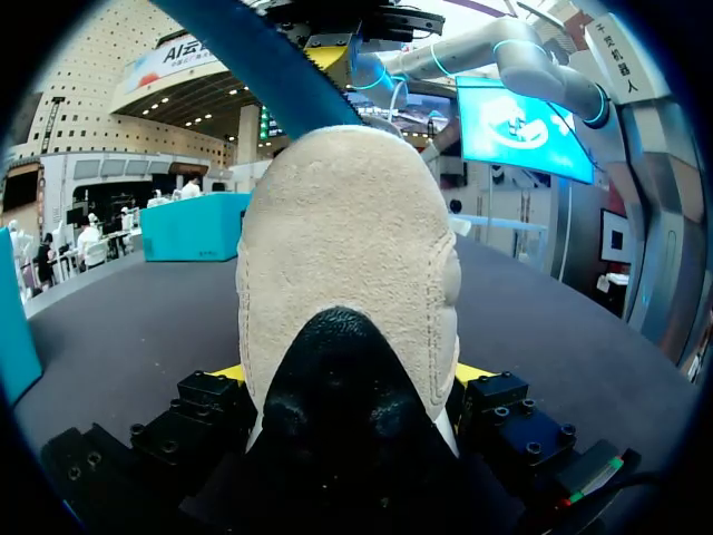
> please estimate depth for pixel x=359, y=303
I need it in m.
It's 0.060 meters away.
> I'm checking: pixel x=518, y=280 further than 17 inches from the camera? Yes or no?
no
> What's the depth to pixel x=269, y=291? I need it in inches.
2.5 inches.
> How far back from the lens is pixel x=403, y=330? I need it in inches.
Around 2.4 inches.
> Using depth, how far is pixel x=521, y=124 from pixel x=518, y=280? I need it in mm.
It's about 1468 millimeters.
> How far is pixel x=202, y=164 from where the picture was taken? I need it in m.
About 5.704 meters.
